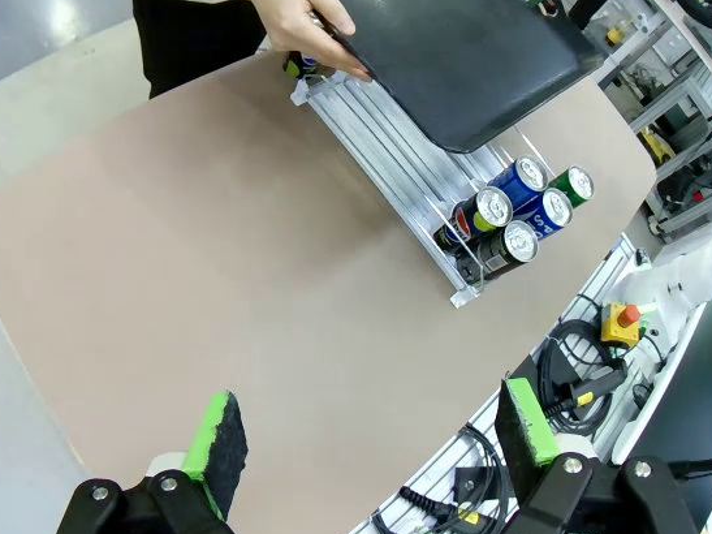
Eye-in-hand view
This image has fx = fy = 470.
Q: i need the depth for the point at x=393, y=524
(Unit: mm) Format: JSON
A: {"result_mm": 643}
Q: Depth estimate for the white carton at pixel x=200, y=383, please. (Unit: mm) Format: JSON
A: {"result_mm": null}
Q: Give the 3D distance separating the point at x=625, y=169 and the brown table at pixel x=178, y=271. (Unit: mm) Format: JSON
A: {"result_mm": 886}
Q: In terms of depth, which comes first from the camera: the point at x=83, y=113 or the point at x=681, y=248? Format: JSON
A: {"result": "point at x=83, y=113"}
